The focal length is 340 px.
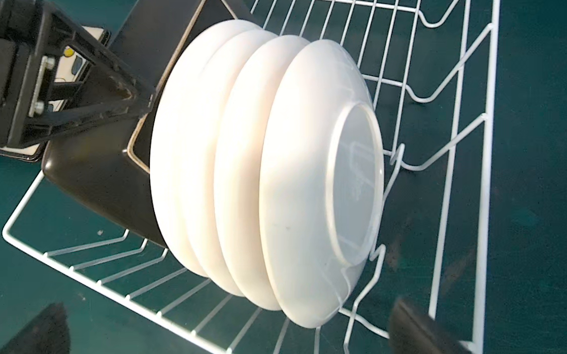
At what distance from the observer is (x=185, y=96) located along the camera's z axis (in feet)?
0.68

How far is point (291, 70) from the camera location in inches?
8.39

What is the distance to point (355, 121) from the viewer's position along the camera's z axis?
256 mm

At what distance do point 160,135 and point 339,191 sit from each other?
0.394 ft

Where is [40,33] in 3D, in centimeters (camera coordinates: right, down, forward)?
(-10.9, -6.0, 12.9)

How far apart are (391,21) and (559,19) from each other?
0.597ft

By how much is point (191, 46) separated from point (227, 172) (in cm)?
8.8

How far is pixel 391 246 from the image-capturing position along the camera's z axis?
0.36 meters

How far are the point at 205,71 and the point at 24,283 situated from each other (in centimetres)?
32.4

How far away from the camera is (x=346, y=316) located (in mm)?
339

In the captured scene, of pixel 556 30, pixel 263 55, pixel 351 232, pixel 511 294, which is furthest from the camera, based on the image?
pixel 556 30

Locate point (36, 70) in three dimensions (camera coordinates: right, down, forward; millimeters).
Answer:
(-111, -44, 131)

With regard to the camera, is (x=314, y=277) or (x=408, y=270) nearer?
(x=314, y=277)

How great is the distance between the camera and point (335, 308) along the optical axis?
27.7cm

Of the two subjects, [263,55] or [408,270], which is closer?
[263,55]

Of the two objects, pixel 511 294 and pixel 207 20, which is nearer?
pixel 207 20

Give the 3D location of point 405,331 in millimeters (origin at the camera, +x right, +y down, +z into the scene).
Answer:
(28, 34, 96)

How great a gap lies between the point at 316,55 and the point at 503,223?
0.24 m

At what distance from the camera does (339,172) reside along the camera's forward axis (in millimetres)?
234

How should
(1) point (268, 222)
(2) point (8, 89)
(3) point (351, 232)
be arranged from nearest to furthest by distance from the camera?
1. (2) point (8, 89)
2. (1) point (268, 222)
3. (3) point (351, 232)

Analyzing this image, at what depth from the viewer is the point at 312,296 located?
9.40 inches

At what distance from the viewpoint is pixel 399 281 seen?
1.140 ft
